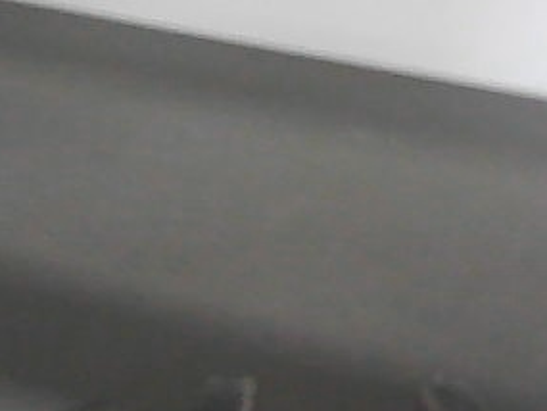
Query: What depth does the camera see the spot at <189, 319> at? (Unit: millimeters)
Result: 461 millimeters
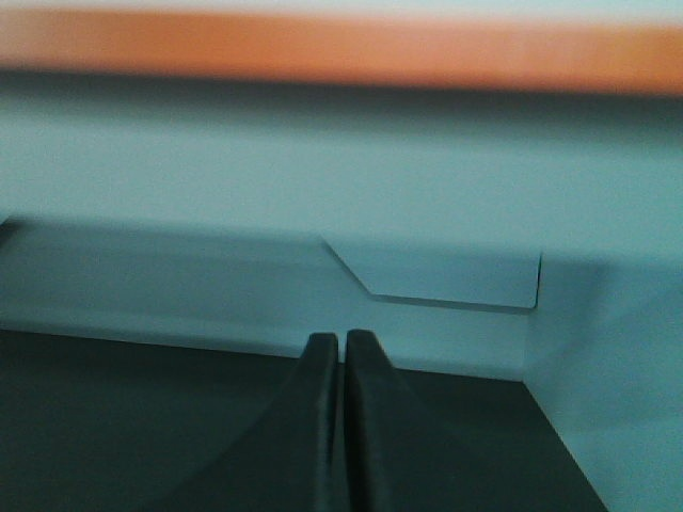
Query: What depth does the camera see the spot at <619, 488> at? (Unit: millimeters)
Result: 523 millimeters
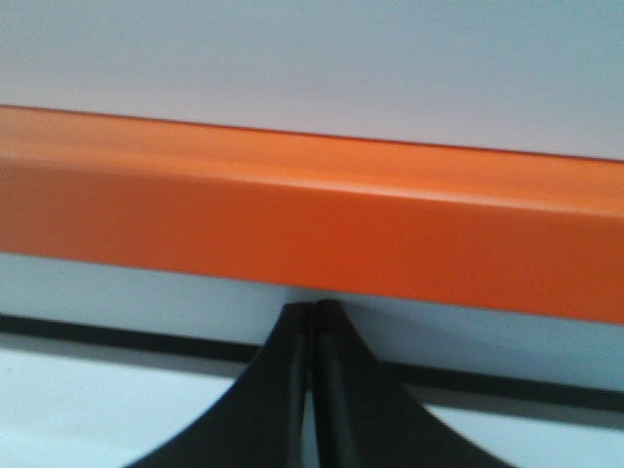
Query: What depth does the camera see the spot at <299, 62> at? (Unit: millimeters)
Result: 101 millimeters
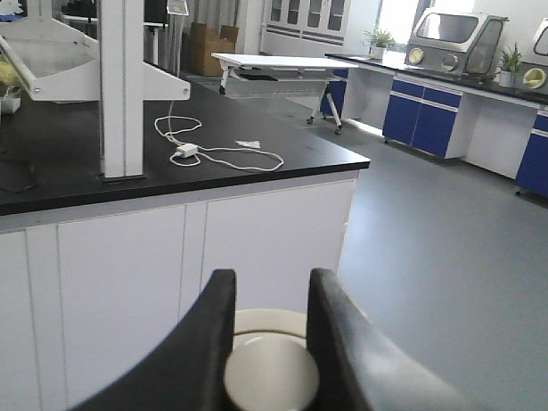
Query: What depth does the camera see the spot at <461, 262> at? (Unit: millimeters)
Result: 2493 millimeters
